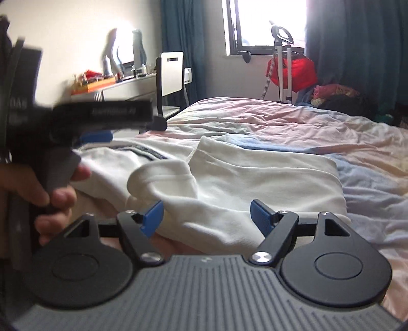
**Question:** Between the spot at <268, 44> and the bed at <280, 122>, how far is it?
**Answer:** Roughly 4.8 ft

**Question:** How far into the scene is the bed at <280, 122>, counting from the camera?
**Answer:** Roughly 2.0 ft

**Question:** How far into the scene is the spot at <329, 77>, counting from the camera?
**Answer:** Roughly 4.1 ft

**Question:** In this picture, how far from the camera is the spot at <268, 44>?
**Answer:** Roughly 5.2 ft

**Question:** Tell me the distance from the viewpoint to the spot at <96, 63>.
**Answer:** Roughly 4.2 ft

